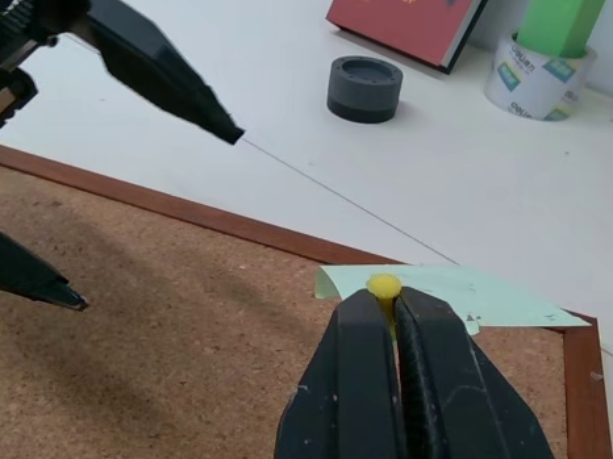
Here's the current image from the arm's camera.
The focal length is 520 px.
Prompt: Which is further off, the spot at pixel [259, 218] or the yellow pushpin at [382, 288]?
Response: the spot at pixel [259, 218]

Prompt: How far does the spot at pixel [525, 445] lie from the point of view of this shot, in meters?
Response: 0.059 meters

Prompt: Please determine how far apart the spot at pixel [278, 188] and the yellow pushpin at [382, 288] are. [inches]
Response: 10.5 inches

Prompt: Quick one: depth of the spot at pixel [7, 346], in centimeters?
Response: 22.1 centimeters

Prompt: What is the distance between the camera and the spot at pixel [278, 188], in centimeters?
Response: 35.7 centimeters

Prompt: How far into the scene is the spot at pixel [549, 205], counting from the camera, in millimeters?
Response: 369 millimeters

